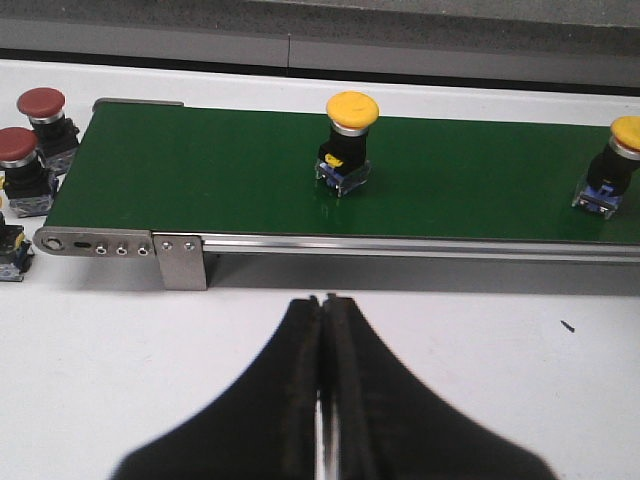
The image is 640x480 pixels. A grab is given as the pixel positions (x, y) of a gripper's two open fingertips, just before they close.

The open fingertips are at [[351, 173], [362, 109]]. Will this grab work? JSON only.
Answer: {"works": true}

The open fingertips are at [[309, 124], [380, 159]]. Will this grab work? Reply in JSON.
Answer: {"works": true}

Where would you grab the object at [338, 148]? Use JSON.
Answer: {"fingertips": [[308, 134], [386, 145]]}

